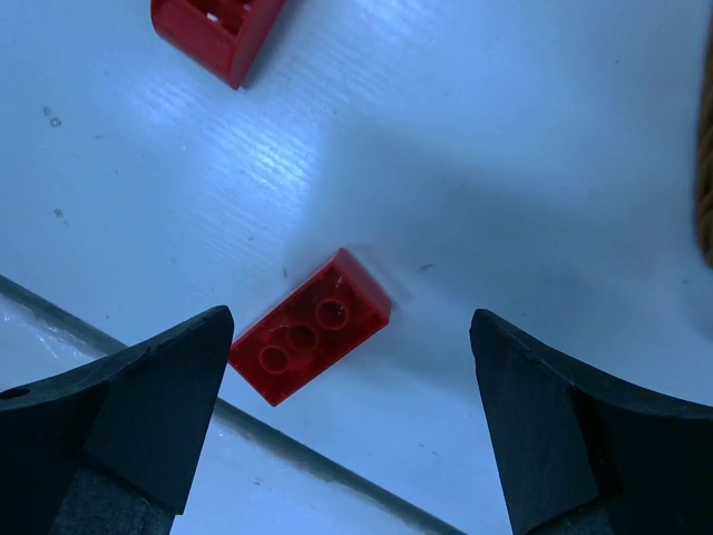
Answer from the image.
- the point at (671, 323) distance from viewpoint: 173 mm
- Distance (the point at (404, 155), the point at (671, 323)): 125 mm
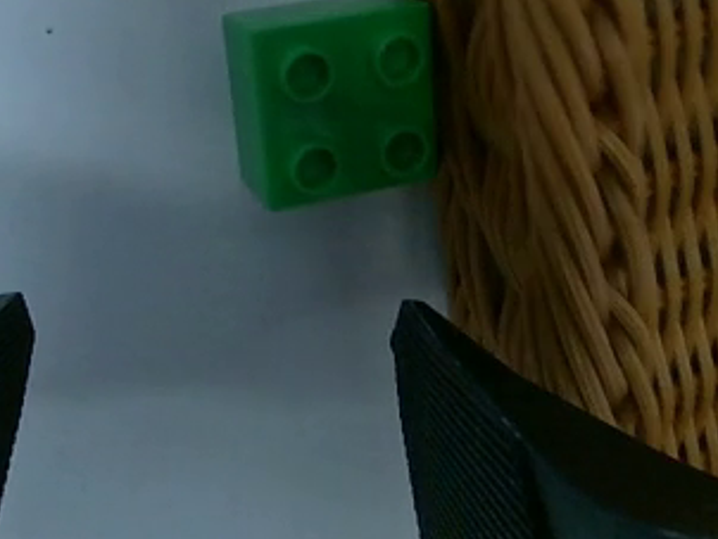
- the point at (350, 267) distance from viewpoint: 186 mm
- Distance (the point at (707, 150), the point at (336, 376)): 86 mm
